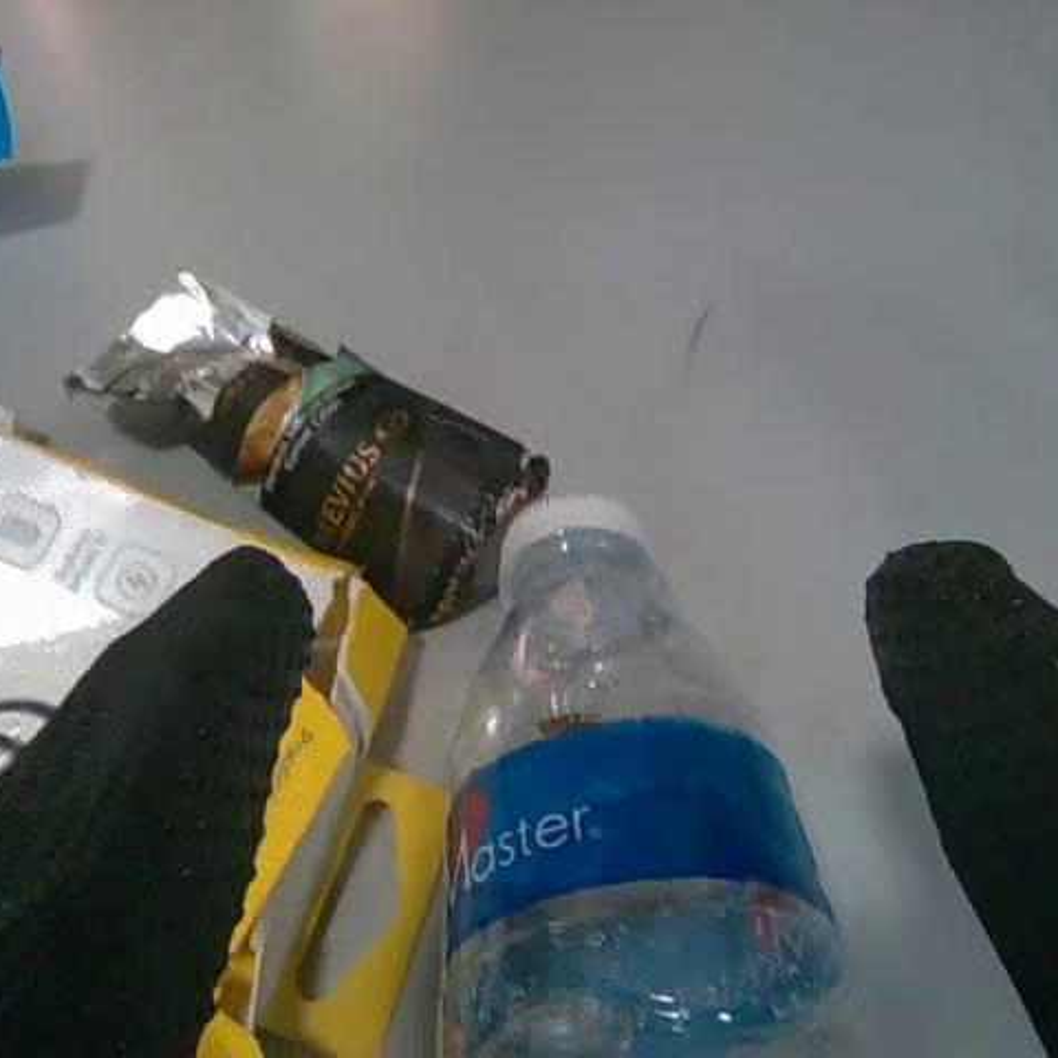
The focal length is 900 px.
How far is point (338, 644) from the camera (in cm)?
15.8
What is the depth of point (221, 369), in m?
0.210
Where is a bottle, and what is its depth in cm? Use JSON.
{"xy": [638, 909], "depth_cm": 10.6}
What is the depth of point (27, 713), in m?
0.138
